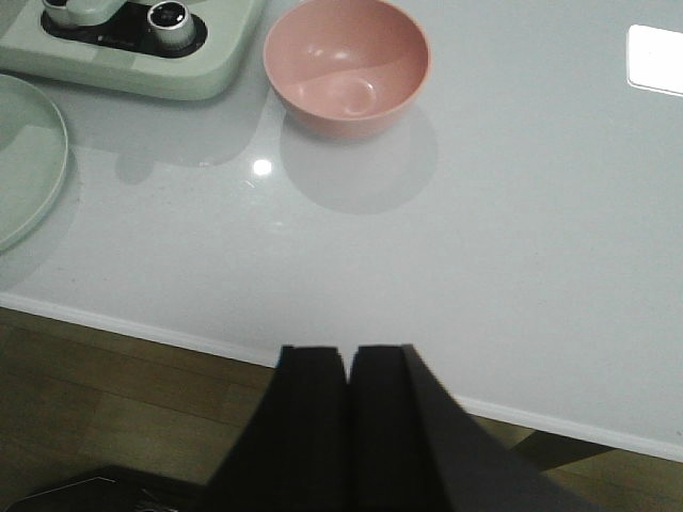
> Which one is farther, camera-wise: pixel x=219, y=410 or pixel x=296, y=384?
Pixel x=219, y=410
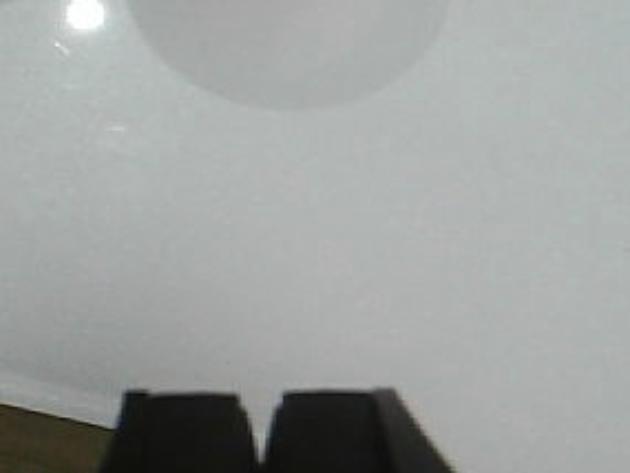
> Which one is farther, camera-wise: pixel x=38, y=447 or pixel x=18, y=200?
Pixel x=38, y=447
